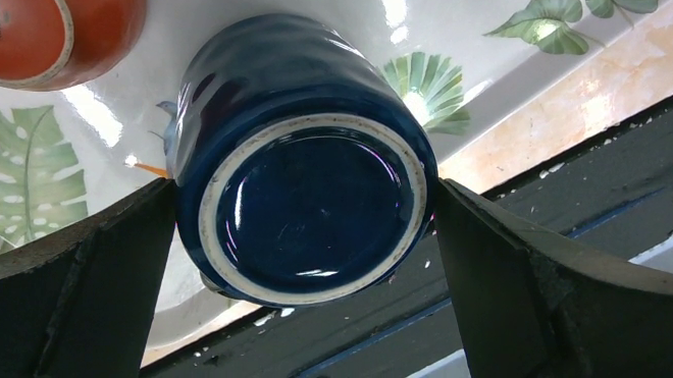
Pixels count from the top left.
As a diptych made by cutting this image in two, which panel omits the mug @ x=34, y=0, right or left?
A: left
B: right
B

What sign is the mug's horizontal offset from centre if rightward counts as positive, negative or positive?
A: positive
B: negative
B

